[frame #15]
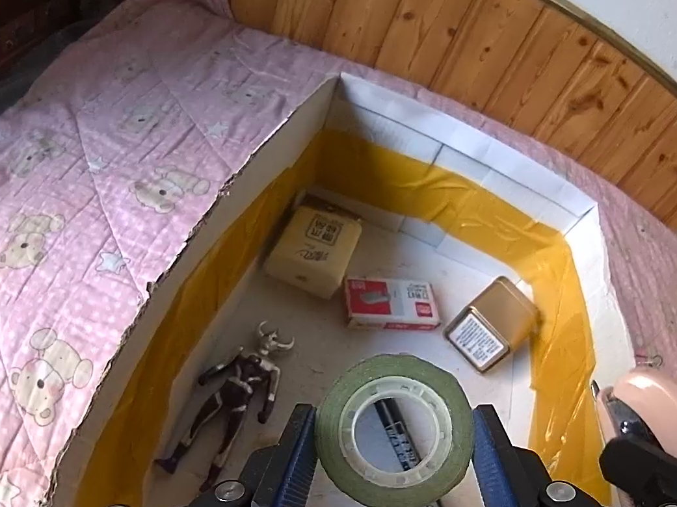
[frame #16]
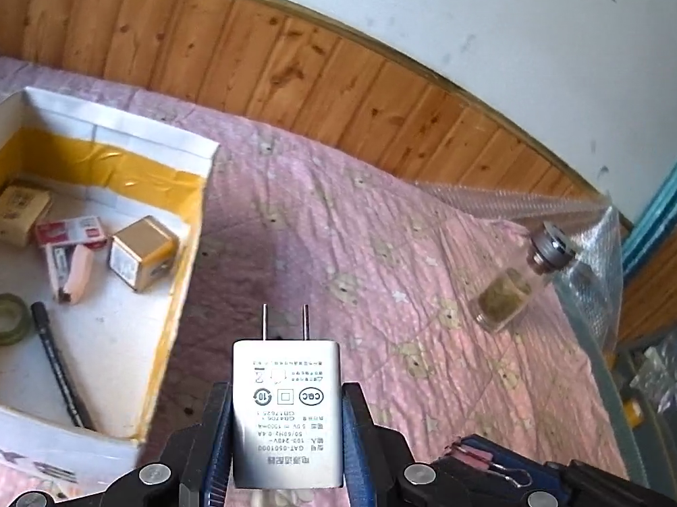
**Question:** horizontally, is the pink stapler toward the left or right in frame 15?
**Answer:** right

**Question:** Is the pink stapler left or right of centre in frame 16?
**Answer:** left

